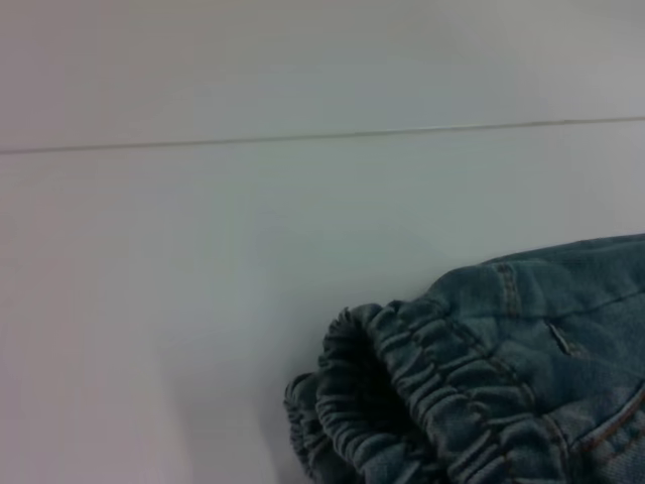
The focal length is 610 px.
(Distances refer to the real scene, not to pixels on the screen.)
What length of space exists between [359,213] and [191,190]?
9.1cm

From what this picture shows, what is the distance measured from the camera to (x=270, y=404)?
0.794 ft

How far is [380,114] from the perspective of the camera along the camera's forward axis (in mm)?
423

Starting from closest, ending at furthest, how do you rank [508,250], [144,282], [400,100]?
[144,282], [508,250], [400,100]

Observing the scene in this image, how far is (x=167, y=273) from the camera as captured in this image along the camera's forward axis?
0.922 ft

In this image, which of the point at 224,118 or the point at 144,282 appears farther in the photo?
the point at 224,118

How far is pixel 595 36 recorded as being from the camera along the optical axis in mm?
612

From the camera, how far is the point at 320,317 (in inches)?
10.97

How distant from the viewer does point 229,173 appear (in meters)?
0.343

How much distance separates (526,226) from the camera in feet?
1.178

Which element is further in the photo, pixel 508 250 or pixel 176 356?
pixel 508 250

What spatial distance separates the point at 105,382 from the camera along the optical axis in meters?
0.237

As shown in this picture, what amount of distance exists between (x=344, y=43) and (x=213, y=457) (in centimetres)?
36.5

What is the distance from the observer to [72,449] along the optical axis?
8.49 inches

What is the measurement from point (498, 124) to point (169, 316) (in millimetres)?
290

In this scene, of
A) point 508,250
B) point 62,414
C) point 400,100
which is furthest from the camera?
point 400,100

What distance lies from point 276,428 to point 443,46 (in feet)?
1.299

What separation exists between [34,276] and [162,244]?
0.057 m

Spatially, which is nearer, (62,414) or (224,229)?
(62,414)

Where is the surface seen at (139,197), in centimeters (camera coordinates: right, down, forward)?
(-9.0, -2.4, 31.5)

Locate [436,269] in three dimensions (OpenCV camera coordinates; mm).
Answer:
(62, 13, 317)

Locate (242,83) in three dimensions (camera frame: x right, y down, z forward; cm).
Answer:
(-5.0, -11.0, 41.8)

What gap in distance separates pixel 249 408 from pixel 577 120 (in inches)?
14.30
